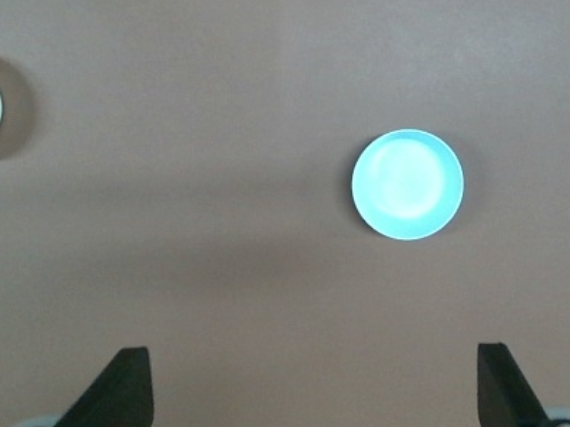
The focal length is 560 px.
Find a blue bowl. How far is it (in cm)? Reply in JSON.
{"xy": [407, 179], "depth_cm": 63.5}
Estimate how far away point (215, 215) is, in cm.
64.6
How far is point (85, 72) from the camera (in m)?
0.630
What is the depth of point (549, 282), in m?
0.650
